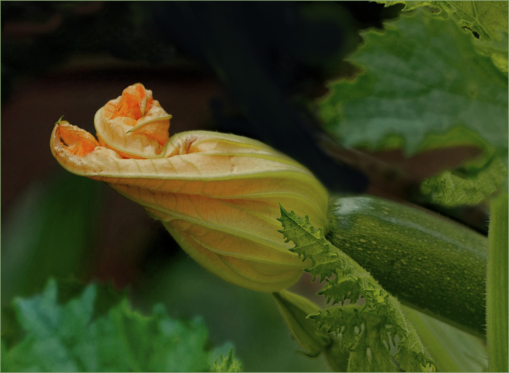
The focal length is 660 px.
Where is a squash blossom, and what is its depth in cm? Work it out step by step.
Location: (199, 187)
Endpoints: (58, 122), (309, 262)
Span in the image = sqrt((309 - 58)^2 + (262 - 122)^2) = 287 px
Physical span: about 10.3 cm
Depth = focal length * physical span / span in the image = 660 * 10.3 / 287 = 23.7 cm
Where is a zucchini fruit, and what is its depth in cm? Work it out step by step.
Location: (415, 257)
Endpoints: (330, 201), (484, 301)
Span in the image = sqrt((484 - 330)^2 + (301 - 201)^2) = 184 px
Physical span: about 7.9 cm
Depth = focal length * physical span / span in the image = 660 * 7.9 / 184 = 28.3 cm
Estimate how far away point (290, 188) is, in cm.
25.0
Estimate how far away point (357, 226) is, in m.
0.288
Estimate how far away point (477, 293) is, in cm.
28.1
